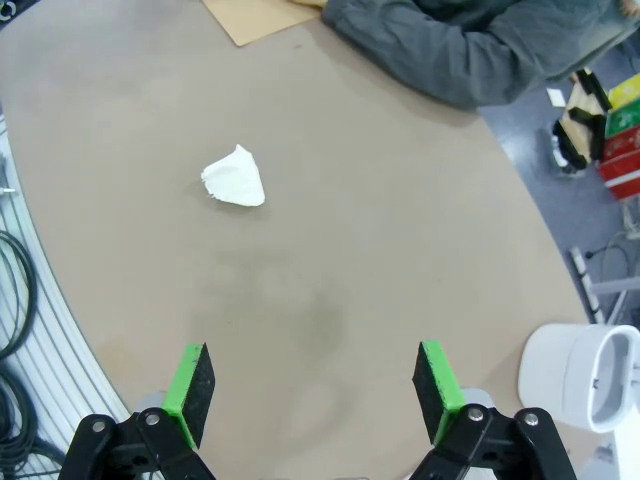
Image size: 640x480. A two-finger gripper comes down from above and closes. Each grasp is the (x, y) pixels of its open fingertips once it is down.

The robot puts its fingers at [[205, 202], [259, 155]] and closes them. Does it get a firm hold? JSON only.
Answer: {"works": true}

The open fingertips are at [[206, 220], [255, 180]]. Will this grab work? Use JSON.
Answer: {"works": false, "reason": "finger_hits_object"}

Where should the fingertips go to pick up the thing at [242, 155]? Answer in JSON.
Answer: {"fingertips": [[197, 193], [269, 181]]}

